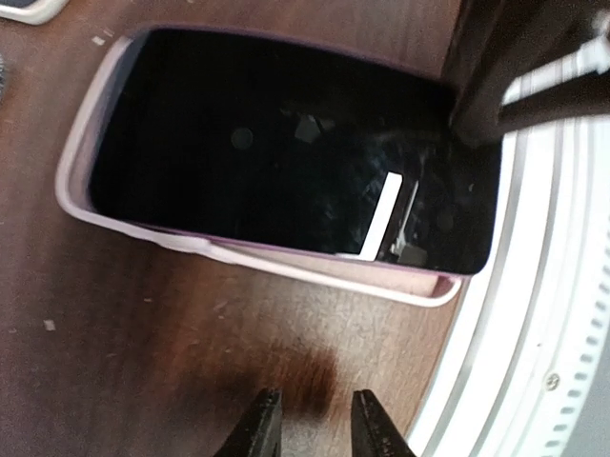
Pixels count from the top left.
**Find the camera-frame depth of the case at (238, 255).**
0.109 m.

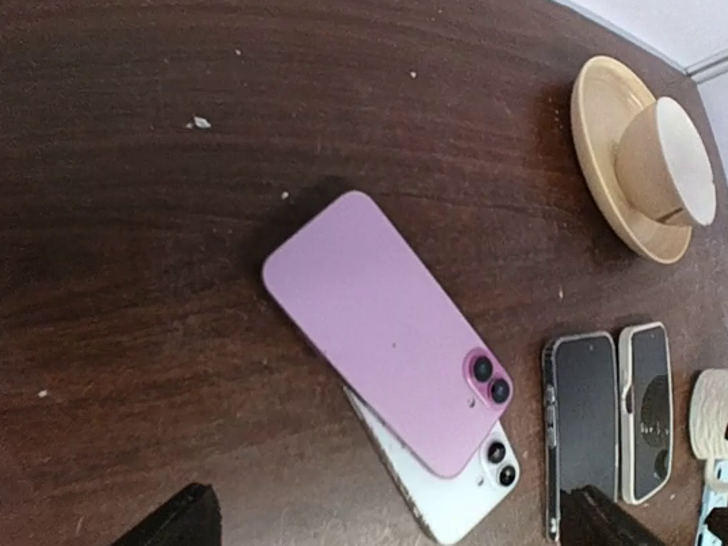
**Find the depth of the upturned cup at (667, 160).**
0.286 m.

